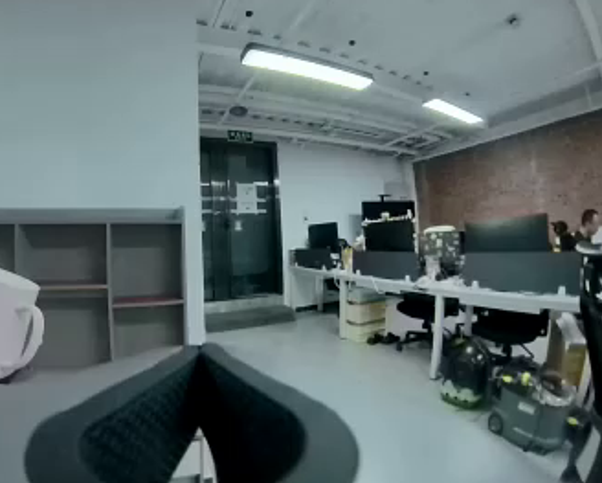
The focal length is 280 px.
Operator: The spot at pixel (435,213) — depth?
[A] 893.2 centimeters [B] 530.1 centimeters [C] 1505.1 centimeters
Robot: B
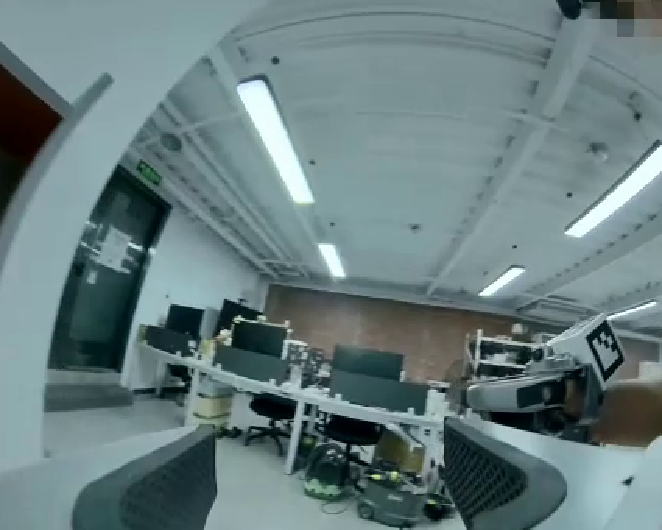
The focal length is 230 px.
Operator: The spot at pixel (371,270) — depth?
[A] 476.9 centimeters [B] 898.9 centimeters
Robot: A
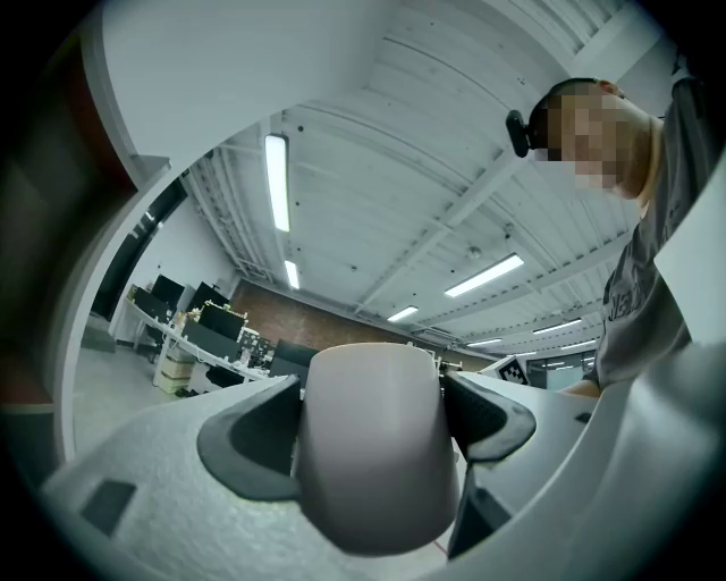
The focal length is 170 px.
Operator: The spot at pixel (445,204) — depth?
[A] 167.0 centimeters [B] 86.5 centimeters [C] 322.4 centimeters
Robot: A
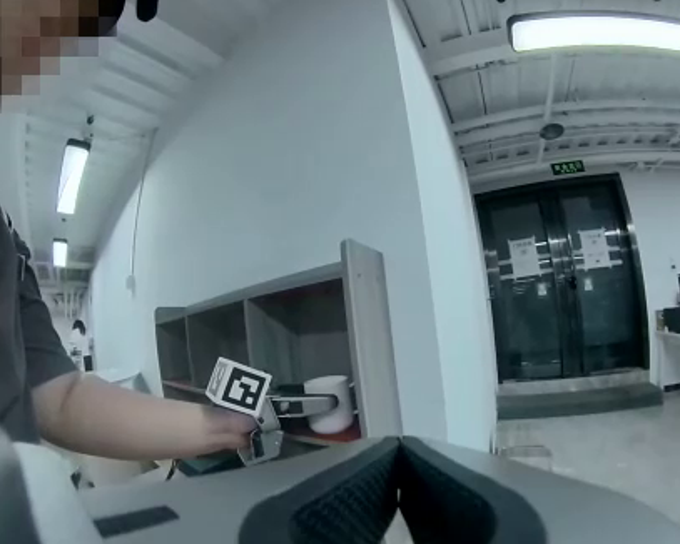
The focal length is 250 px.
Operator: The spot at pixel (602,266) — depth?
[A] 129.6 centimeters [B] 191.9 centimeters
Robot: B
